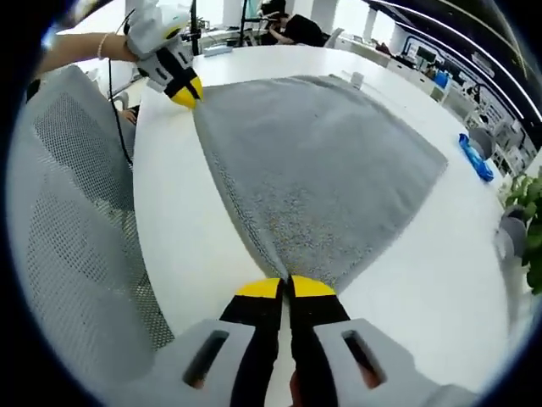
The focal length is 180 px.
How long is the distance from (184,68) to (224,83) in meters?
0.123

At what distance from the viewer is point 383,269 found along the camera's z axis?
5.11 inches

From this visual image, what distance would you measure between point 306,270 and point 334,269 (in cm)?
2.2

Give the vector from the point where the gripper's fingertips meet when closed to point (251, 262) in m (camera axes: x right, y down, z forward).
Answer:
(-0.033, -0.007, 0.001)

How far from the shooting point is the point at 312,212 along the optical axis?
153mm

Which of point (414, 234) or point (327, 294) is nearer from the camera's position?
point (327, 294)

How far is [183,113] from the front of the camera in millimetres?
238

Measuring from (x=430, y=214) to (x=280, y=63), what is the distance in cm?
52.6

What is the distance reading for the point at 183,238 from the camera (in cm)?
13.3

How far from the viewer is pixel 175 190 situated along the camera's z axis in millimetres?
158

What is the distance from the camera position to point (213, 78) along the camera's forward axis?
0.328 metres

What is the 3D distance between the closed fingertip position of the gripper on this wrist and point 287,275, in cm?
0.9

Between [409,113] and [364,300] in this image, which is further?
[409,113]

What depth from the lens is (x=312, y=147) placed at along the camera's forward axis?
7.85 inches

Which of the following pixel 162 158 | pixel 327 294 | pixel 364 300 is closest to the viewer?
pixel 327 294

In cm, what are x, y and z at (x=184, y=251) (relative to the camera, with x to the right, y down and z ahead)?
(-7.9, 4.3, 12.7)

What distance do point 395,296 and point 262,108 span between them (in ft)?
0.914

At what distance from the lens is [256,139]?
0.657 feet

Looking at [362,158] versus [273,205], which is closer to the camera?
[273,205]

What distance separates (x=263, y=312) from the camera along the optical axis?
7.1 centimetres

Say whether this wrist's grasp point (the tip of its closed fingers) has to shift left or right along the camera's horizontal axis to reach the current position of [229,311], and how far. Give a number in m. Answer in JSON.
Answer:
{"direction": "left", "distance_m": 0.035}

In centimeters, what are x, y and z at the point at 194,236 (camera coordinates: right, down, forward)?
(-7.2, 3.1, 13.5)

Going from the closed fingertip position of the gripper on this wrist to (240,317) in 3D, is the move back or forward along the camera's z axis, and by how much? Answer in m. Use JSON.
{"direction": "back", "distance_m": 0.061}

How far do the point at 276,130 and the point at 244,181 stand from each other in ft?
0.281

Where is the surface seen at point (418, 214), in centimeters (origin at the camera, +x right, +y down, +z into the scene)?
(16.2, 1.9, 16.4)

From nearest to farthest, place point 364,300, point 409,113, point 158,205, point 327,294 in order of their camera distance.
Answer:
1. point 327,294
2. point 364,300
3. point 158,205
4. point 409,113

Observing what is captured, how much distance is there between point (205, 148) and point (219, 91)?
0.160m
